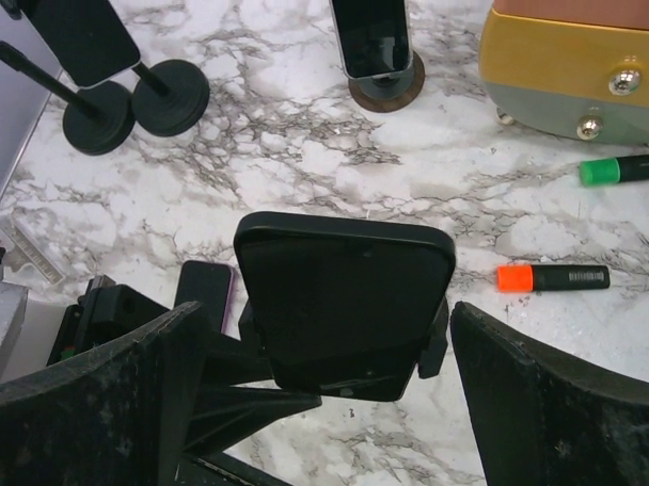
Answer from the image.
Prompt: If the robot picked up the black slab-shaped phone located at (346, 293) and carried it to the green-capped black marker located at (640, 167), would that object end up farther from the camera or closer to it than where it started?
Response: farther

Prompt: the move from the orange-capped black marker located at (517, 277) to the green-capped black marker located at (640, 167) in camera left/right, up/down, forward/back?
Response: 126 mm right, 112 mm up and 3 mm back

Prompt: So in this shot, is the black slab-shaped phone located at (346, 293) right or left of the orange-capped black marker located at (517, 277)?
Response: left

